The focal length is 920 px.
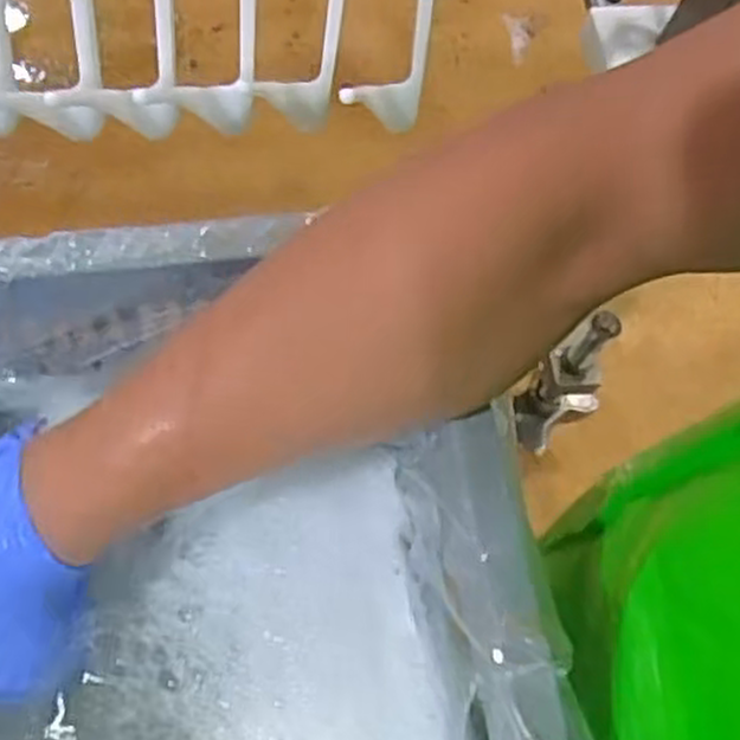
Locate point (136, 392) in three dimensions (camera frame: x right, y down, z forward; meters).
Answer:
(-0.082, 0.007, 0.323)

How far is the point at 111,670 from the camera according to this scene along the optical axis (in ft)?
1.256

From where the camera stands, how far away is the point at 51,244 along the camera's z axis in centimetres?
34.5

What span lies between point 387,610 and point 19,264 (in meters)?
0.202

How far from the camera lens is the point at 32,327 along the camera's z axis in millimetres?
378

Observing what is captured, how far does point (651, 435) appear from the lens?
741 millimetres

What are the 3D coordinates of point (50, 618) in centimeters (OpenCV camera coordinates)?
(-11.5, 8.7, 34.2)

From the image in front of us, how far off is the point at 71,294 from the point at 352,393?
0.129m

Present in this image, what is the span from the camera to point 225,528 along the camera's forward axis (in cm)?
39.7

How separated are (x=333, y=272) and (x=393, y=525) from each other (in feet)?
0.510

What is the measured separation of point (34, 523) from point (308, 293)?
5.06 inches

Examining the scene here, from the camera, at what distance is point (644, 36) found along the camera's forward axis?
88.7 centimetres

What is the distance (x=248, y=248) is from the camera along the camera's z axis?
14.06 inches

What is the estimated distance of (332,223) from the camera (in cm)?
28.6

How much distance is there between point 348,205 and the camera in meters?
0.286

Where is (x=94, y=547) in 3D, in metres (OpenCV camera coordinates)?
(-0.095, 0.059, 0.322)

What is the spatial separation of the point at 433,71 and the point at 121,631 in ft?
5.650
